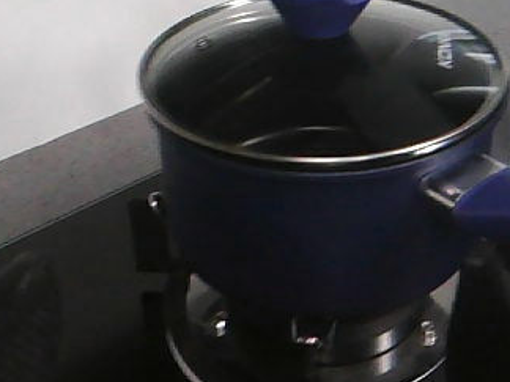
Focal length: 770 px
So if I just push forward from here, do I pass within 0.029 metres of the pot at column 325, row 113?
Nope.
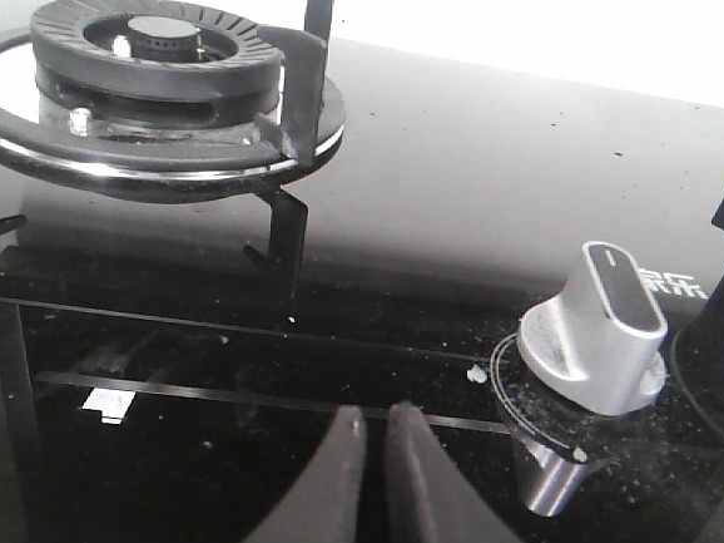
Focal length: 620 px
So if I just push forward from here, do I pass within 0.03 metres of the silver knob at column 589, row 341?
Nope.
